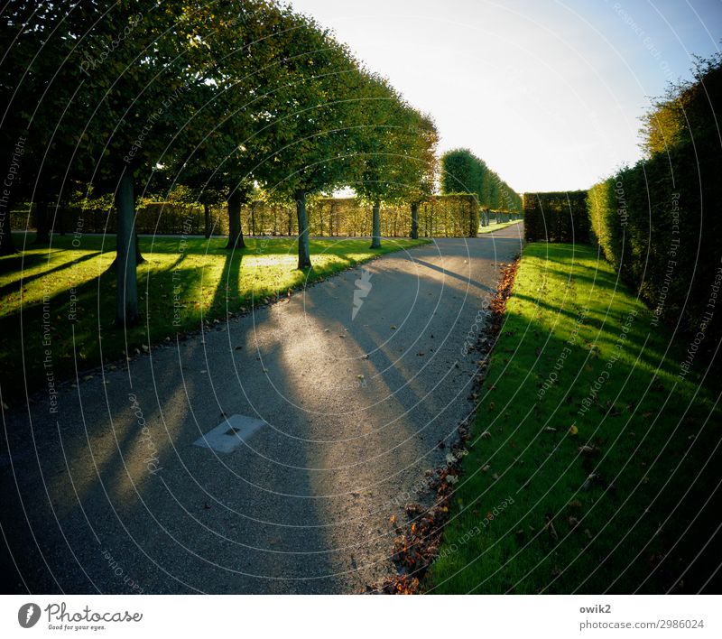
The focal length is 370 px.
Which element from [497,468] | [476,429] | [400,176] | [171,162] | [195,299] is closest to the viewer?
[497,468]

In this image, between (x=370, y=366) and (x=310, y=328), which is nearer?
(x=370, y=366)

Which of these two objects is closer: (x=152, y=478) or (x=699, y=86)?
(x=152, y=478)

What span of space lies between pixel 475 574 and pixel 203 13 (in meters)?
13.9

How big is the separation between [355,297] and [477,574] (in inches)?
447

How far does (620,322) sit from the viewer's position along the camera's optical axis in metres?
9.66

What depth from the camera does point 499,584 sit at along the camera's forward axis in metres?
3.41

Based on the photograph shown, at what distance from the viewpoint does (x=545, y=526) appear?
3986 mm

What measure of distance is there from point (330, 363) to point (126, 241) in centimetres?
664

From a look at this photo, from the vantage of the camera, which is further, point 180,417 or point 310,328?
point 310,328

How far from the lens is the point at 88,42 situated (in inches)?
266

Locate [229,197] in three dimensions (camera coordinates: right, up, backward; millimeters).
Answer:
(-8905, 8293, -25078)

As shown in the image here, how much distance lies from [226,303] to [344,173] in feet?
30.8

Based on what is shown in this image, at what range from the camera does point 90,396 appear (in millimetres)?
7137

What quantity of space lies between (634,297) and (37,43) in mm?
15967

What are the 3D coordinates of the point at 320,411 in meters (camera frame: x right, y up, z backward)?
(-0.73, -1.66, -6.70)

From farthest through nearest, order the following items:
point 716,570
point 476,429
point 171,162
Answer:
point 171,162
point 476,429
point 716,570

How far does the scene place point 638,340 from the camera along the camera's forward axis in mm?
8352

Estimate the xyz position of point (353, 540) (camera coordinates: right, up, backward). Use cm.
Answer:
(-8, -241, -404)

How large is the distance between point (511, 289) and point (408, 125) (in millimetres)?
20563

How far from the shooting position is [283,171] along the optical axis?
14805 millimetres

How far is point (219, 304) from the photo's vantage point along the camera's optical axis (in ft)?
42.5

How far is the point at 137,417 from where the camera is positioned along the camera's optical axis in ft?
21.1
